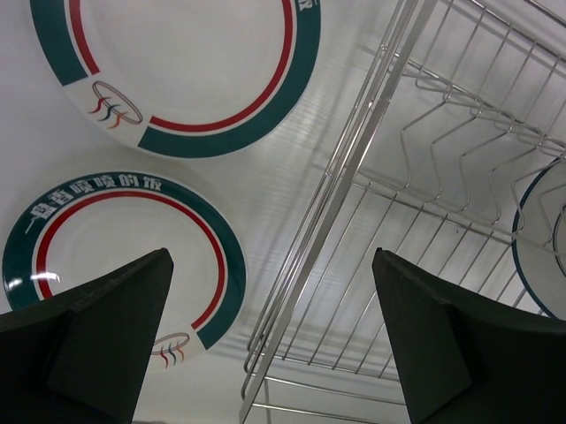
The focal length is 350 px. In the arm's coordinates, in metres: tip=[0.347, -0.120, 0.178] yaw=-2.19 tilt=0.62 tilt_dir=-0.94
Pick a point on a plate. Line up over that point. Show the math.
Plate: pixel (193, 79)
Where the gripper would land: (235, 180)
Offset right in the picture ~ -0.030 m
Offset up in the picture ~ 0.083 m
Picture right, in the arm's axes = (cos(yaw), sin(yaw)) = (cos(-2.19), sin(-2.19)) = (-0.580, -0.814)
Picture up, in the arm's axes = (-sin(yaw), cos(yaw)) = (0.814, -0.580)
Move = offset right * picture right + offset up * picture up = -0.030 * (-0.580, -0.814) + 0.083 * (0.814, -0.580) = (0.085, -0.024) m
Target = tip + move = (0.347, -0.120) + (0.085, -0.024) = (0.432, -0.144) m
Distance to move = sqrt(0.085**2 + (-0.024)**2) = 0.088 m
Lined up before moving (within 0.02 m)? 0.088 >= 0.02, so no
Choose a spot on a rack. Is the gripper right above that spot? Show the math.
Rack: pixel (425, 180)
Where the gripper would land: (235, 180)
Offset right in the picture ~ 0.186 m
Offset up in the picture ~ -0.008 m
Picture right, in the arm's axes = (cos(yaw), sin(yaw)) = (cos(-2.19), sin(-2.19)) = (-0.580, -0.814)
Picture up, in the arm's axes = (-sin(yaw), cos(yaw)) = (0.814, -0.580)
Move = offset right * picture right + offset up * picture up = 0.186 * (-0.580, -0.814) + (-0.008) * (0.814, -0.580) = (-0.114, -0.147) m
Target = tip + move = (0.347, -0.120) + (-0.114, -0.147) = (0.233, -0.267) m
Distance to move = sqrt((-0.114)**2 + (-0.147)**2) = 0.186 m
Lined up (within 0.02 m)? 0.186 >= 0.02, so no
